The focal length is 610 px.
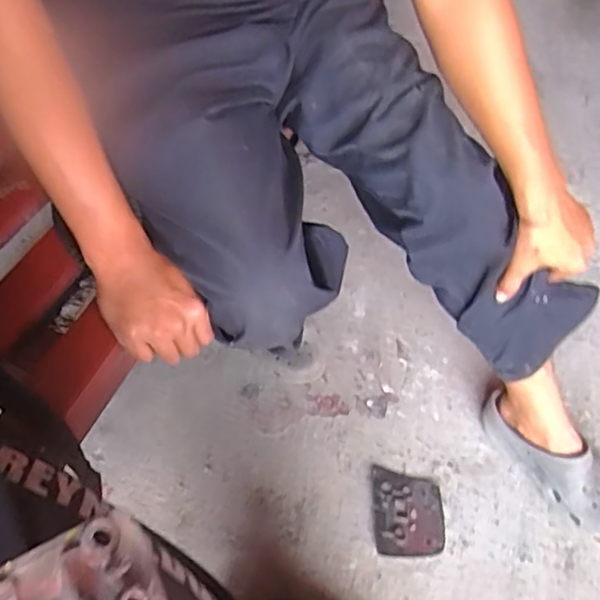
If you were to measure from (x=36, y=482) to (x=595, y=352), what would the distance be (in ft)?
3.501

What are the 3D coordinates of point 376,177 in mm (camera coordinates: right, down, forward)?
(87, -142, 714)

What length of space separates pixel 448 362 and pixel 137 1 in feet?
2.528

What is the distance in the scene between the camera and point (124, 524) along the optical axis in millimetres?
293

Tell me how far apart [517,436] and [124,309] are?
0.685 meters

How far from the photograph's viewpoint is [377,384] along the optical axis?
1064mm

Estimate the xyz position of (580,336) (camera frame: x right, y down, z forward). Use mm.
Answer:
(517, 67, 1182)

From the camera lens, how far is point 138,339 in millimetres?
555

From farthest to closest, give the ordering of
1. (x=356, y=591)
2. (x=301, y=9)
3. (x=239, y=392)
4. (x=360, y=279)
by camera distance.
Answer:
(x=360, y=279) > (x=239, y=392) > (x=356, y=591) > (x=301, y=9)

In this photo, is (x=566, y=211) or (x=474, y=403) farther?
(x=474, y=403)

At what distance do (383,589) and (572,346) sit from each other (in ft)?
1.890

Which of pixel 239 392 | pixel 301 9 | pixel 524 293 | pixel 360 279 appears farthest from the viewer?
pixel 360 279

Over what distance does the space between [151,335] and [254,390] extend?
480 mm

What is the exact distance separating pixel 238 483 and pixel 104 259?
50.1 centimetres

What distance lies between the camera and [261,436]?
0.976m

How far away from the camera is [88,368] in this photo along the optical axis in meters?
0.572

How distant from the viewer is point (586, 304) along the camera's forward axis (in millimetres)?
825

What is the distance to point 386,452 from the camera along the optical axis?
99.0cm

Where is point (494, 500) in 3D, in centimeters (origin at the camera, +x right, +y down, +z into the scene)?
(29.5, 30.6, 97.3)

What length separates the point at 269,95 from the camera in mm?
681

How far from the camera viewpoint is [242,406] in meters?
1.002

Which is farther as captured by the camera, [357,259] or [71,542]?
[357,259]
